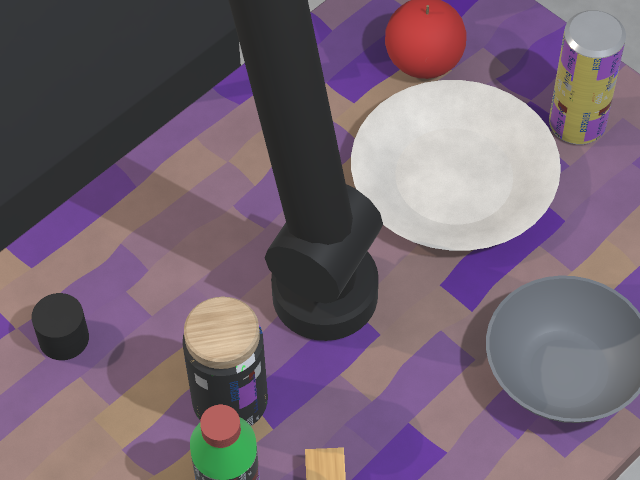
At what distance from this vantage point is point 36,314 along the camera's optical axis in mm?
1398

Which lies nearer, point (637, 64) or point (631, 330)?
point (631, 330)

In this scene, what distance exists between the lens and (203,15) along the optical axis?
6.917 feet

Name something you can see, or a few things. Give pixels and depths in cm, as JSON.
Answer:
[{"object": "jar", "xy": [225, 358], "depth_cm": 127.7}, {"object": "bottle", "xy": [224, 446], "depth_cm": 125.8}]

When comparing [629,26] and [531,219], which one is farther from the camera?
[629,26]

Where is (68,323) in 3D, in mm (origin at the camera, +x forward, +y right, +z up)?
(1393, -210, -70)

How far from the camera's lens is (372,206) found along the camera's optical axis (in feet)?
4.480

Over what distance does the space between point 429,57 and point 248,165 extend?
7.62 inches

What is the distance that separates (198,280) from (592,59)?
391 millimetres

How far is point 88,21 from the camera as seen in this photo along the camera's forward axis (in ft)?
6.344

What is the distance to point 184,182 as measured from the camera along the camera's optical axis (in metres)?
1.518

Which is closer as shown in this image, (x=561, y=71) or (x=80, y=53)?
(x=561, y=71)

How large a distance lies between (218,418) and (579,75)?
1.489 ft

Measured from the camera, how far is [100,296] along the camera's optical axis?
1453mm

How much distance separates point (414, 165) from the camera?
1.520 metres

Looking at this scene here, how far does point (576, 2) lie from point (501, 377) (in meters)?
1.397

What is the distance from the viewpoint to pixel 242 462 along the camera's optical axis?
4.179 feet

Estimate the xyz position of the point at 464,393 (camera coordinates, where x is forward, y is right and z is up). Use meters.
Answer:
(1.398, 0.121, -0.129)
